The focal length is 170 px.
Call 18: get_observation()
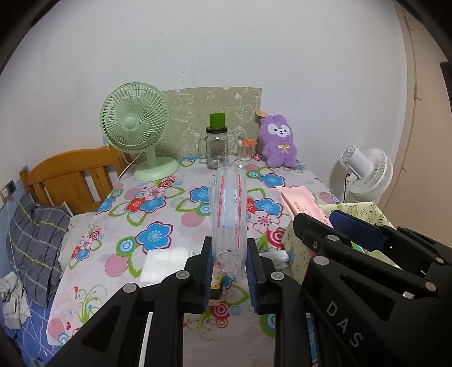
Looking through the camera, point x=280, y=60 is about 20.0 in away.
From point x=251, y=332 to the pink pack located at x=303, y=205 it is 7.5 in.
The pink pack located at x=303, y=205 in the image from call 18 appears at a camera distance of 5.5 in.
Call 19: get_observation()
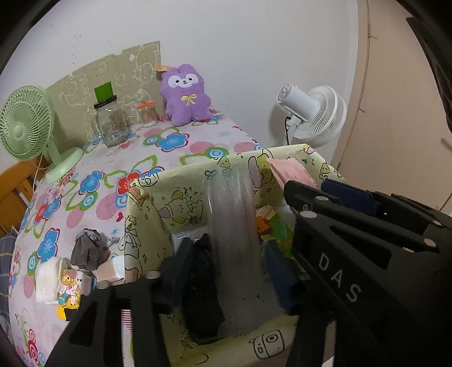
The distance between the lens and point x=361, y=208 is 3.9 in.
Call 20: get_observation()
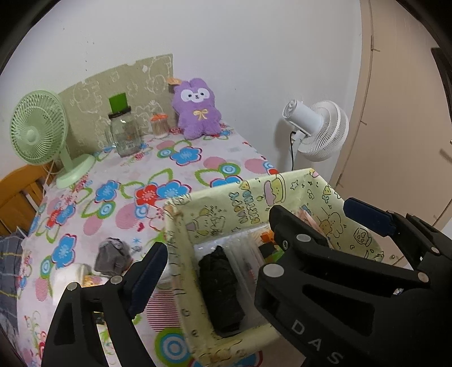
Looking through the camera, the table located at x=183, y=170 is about 15.2 in away.
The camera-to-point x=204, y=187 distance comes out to 13.4 in.
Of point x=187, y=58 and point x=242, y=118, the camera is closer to point x=187, y=58.
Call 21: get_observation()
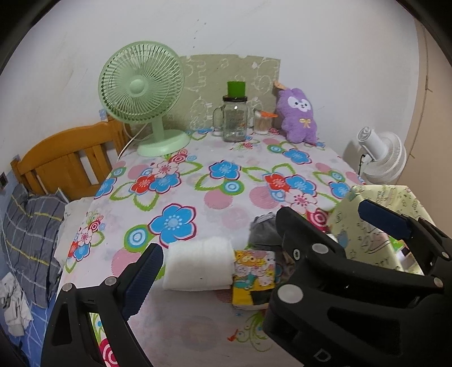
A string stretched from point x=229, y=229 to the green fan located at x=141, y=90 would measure 13.6 in.
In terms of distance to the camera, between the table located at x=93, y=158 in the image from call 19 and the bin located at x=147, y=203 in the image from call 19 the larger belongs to the table.
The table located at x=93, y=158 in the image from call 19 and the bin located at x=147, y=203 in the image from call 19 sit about 15.7 in from each other.
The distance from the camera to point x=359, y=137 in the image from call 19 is 31.7 in.
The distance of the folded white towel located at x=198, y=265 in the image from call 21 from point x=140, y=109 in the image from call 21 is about 14.2 in.
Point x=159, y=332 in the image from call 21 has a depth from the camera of 5.9 in.
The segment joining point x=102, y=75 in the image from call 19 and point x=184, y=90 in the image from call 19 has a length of 11.9 in.
